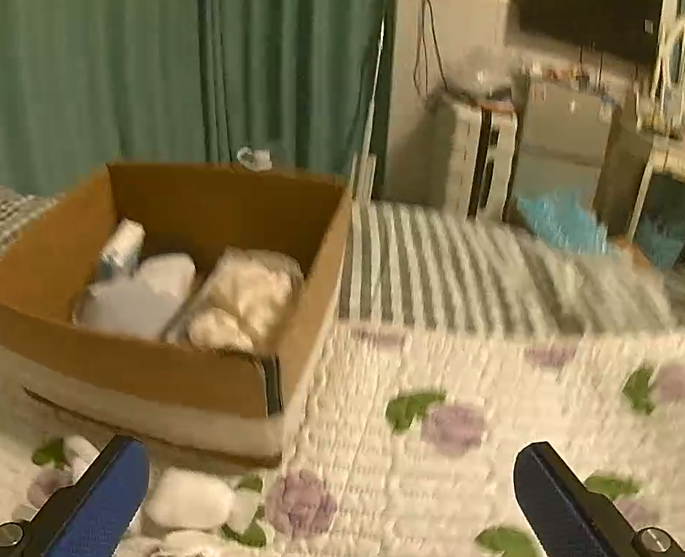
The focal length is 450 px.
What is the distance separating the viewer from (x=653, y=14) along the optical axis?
4.911 feet

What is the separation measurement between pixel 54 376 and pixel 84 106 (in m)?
1.302

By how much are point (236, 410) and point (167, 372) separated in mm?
41

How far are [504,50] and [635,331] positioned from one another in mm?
1884

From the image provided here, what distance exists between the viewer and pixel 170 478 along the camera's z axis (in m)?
0.228

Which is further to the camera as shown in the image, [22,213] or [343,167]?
[343,167]

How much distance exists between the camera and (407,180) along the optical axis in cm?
220.4

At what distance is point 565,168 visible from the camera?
1665mm

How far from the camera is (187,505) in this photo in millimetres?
221

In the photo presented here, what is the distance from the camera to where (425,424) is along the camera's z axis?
0.970 feet

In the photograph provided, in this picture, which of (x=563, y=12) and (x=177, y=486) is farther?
(x=563, y=12)

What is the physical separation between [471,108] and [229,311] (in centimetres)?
162.9

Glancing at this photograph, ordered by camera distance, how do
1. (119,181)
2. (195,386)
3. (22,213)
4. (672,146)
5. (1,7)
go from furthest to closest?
(672,146)
(1,7)
(22,213)
(119,181)
(195,386)

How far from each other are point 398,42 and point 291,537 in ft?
6.844

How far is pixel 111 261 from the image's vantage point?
30.9cm

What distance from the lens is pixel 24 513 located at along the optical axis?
0.213 meters

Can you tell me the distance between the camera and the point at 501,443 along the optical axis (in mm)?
281

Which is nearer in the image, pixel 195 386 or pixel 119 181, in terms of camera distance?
pixel 195 386

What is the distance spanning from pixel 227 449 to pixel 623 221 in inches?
84.69

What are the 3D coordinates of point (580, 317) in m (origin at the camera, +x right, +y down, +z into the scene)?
(0.226, 0.034, 0.383)

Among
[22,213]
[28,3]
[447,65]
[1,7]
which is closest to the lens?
[22,213]

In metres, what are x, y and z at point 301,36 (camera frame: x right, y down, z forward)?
(-0.190, -1.165, 1.931)

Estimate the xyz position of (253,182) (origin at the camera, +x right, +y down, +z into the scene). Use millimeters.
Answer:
(-70, -77, 347)
